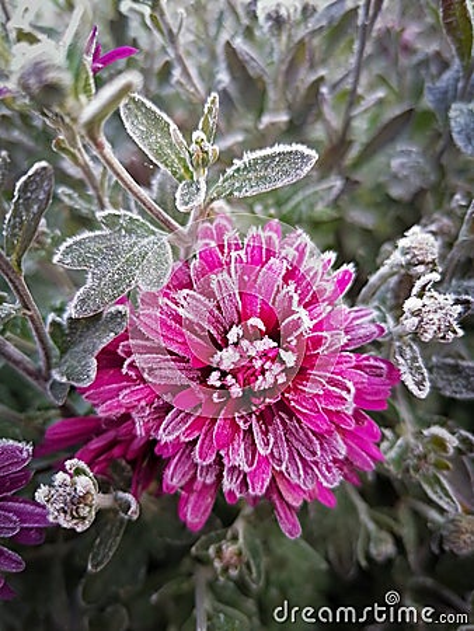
Q1. Measure the width of the dried seed head @ <70, 497> from the image. I need it in cm. A rough figure will do.
A1. 1

Q2. How long do you think the fuzzy silver leaf @ <264, 171> is (cm)? A rough figure will do.
A2. 2

Q3. Estimate how far from the lens the fuzzy silver leaf @ <264, 171> is. I need it in cm. A rough figure will do.
A3. 22

